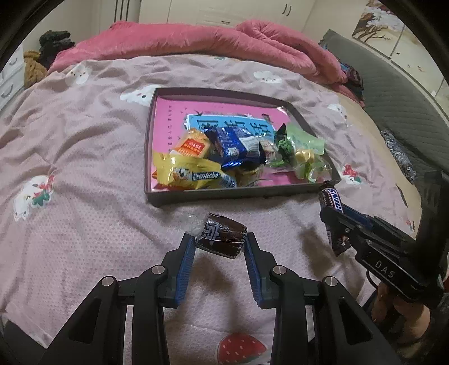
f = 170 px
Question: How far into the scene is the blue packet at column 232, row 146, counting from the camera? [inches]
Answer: 7.6in

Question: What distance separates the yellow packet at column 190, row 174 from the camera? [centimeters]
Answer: 16.9cm

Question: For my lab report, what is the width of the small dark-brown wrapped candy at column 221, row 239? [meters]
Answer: 0.028m

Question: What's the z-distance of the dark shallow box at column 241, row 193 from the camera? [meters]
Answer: 0.198m

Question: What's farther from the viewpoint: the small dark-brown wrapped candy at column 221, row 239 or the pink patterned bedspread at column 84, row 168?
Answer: the pink patterned bedspread

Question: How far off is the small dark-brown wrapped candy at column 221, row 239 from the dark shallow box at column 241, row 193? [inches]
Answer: 3.8in

